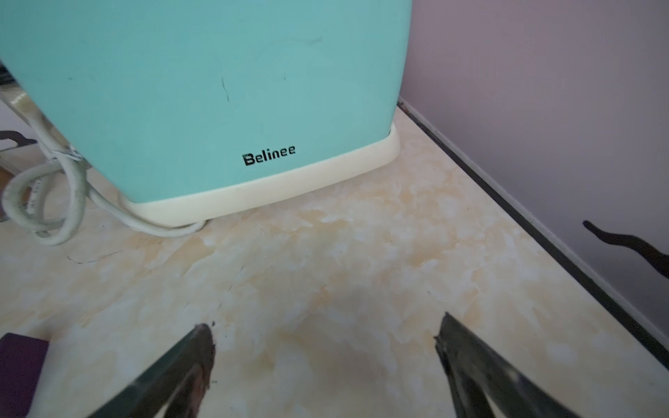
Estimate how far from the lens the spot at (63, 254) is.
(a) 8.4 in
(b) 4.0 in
a
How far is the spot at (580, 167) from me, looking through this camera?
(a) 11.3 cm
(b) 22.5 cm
b
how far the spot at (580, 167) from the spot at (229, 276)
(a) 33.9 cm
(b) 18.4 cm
a
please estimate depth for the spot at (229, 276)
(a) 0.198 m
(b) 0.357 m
a
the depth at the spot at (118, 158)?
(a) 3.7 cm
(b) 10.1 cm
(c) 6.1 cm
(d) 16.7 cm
d
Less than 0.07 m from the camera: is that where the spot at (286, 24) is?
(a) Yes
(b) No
b
